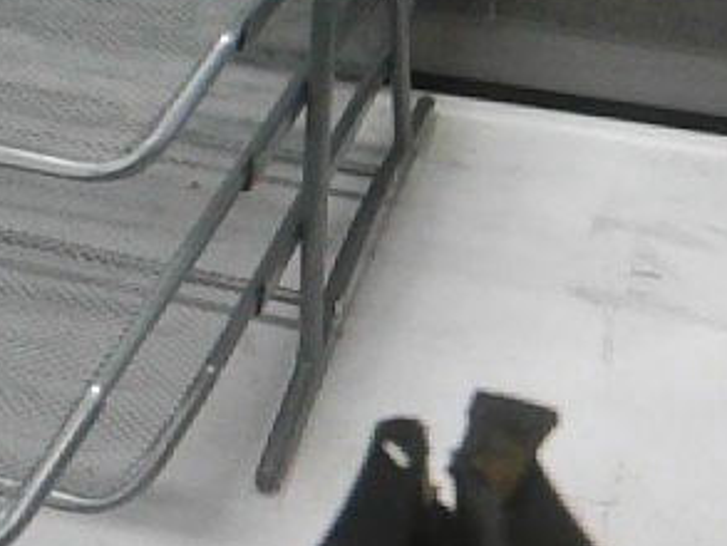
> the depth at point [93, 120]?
Around 38.5 cm.
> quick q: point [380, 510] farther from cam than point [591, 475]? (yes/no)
no
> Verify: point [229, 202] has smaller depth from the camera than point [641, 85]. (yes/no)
yes
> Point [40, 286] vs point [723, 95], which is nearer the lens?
Point [40, 286] is closer.
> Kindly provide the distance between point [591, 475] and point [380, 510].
That's roughly 40.6 cm.
